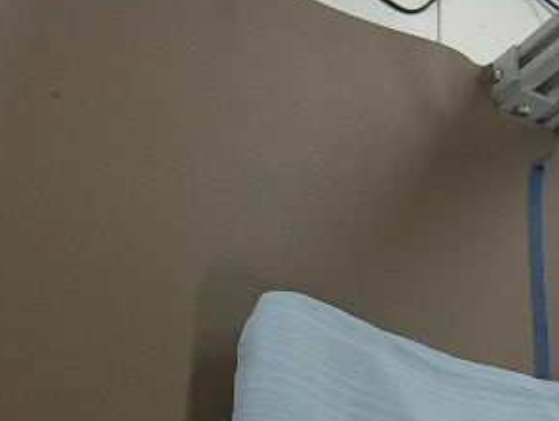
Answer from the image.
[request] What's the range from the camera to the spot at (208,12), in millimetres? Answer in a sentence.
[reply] In camera coordinates, the spot at (208,12) has a depth of 468 millimetres.
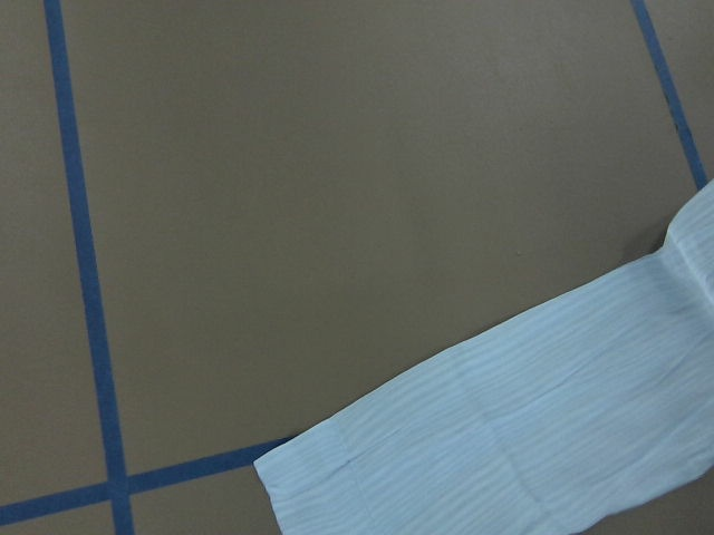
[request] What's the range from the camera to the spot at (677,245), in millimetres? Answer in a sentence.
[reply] In camera coordinates, the spot at (677,245) has a depth of 341 millimetres.
